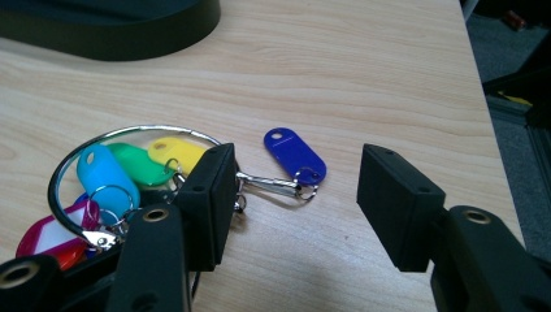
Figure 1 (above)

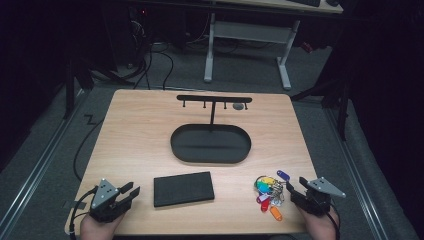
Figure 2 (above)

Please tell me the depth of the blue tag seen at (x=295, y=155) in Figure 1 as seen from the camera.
~16.3 cm
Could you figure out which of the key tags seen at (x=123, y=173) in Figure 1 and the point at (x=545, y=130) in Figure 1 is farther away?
The point at (x=545, y=130) in Figure 1
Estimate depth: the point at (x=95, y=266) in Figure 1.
~6.4 cm
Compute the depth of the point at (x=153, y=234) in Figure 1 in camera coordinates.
~6.1 cm
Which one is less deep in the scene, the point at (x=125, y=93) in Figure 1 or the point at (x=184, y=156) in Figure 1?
The point at (x=184, y=156) in Figure 1
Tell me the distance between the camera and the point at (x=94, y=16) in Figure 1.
~25.8 cm
